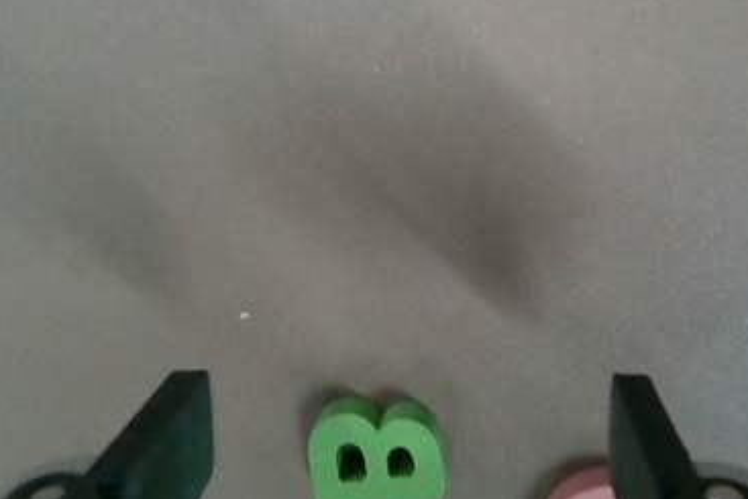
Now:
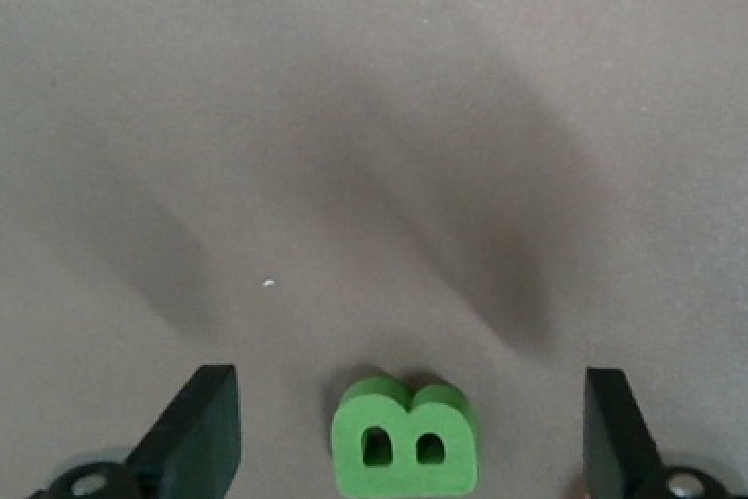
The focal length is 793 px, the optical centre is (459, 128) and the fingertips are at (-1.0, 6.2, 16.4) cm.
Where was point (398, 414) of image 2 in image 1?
[369, 431]
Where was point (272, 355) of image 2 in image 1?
[248, 365]
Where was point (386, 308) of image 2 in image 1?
[359, 324]
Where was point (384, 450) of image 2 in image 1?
[358, 466]
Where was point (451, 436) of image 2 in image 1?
[419, 450]
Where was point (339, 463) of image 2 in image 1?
[316, 479]
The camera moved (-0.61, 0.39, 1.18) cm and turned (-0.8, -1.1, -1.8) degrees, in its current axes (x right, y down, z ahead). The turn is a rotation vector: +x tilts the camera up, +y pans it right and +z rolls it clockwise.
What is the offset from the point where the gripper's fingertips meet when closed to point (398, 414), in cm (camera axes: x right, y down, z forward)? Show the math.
In image 1: (369, 431)
Lens distortion: small
Without the rotation = (369, 431) rotated by (0.8, 1.1, 1.8) degrees = (376, 415)
Parallax in x = 376 - 398 = -22 px
Pixels from centre = 376 - 459 = -83 px
Depth = (focal length * move right - pixels from centre * move ahead) / parallax = (793 * (-0.61) - (-83) * 1.18) / (-22) = (-483.73 - (-97.94)) / (-22) = -385.79 / (-22) = 17.5 cm
Right of the camera = (x - centre x) * depth / focal length = (398 - 459) * 17.5 / 793 = -1.3 cm
Down from the camera = (y - centre y) * depth / focal length = (414 - 128) * 17.5 / 793 = 6.3 cm
From the fingertips = (right, down, depth) - fingertips = (-1.3, 6.3, 17.5) - (-1.0, 6.2, 16.4) = (-0.3, 0.1, 1.1) cm
Between the fingers? maybe
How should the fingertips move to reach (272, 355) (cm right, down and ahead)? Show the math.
In image 1: (248, 365)
Lens distortion: small
Without the rotation = (248, 365) rotated by (0.8, 1.1, 1.8) degrees = (258, 345)
Parallax in x = 258 - 272 = -14 px
Pixels from centre = 258 - 459 = -201 px
Depth = (focal length * move right - pixels from centre * move ahead) / parallax = (793 * (-0.61) - (-201) * 1.18) / (-14) = (-483.73 - (-237.18)) / (-14) = -246.55 / (-14) = 17.6 cm
Right of the camera = (x - centre x) * depth / focal length = (272 - 459) * 17.6 / 793 = -4.2 cm
Down from the camera = (y - centre y) * depth / focal length = (355 - 128) * 17.6 / 793 = 5.0 cm
From the fingertips = (right, down, depth) - fingertips = (-4.2, 5.0, 17.6) - (-1.0, 6.2, 16.4) = (-3.2, -1.2, 1.2) cm
Between the fingers? maybe
